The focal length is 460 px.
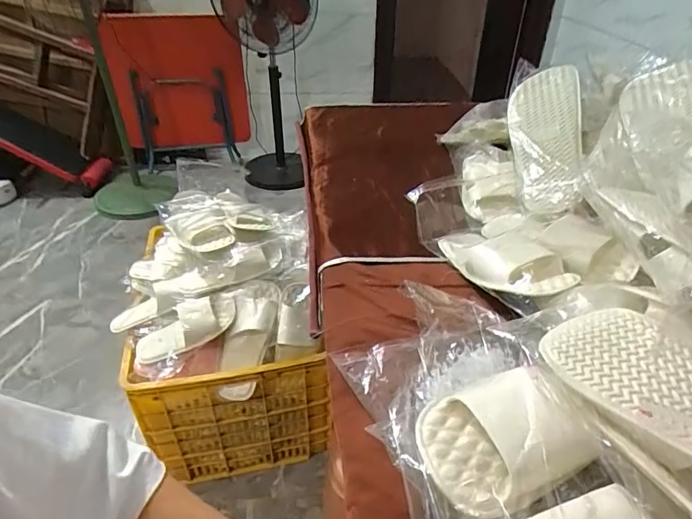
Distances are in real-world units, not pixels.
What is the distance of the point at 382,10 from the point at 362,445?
2.03 m

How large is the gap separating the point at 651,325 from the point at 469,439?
0.19 meters

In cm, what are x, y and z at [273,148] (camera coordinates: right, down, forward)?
(-42.4, -65.2, 273.0)

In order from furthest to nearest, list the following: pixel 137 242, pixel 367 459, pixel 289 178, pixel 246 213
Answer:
pixel 289 178 → pixel 137 242 → pixel 246 213 → pixel 367 459

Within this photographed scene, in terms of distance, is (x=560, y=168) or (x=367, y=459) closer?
(x=367, y=459)

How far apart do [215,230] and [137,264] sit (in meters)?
0.29

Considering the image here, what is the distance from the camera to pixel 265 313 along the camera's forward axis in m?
1.06

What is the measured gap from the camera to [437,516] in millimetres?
360

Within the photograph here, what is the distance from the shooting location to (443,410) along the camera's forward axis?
415 millimetres

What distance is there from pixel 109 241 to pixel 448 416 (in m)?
2.14

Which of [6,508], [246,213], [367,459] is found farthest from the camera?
[246,213]

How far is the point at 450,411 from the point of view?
41.5 cm

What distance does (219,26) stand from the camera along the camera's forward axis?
79.88 inches

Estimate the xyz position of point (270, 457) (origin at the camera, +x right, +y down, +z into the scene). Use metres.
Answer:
(-0.203, 0.534, 1.245)

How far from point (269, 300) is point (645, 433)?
86.3cm

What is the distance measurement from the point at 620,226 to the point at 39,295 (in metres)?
2.19

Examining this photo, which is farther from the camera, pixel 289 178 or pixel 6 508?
pixel 289 178

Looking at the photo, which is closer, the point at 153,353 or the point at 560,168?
the point at 560,168

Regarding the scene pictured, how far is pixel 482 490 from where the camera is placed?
1.183ft

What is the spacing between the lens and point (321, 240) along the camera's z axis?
2.408 ft

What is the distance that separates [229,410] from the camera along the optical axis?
1.09m

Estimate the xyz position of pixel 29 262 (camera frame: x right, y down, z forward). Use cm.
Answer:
(-143.8, 1.4, 212.2)

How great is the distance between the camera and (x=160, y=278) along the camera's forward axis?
48.26 inches
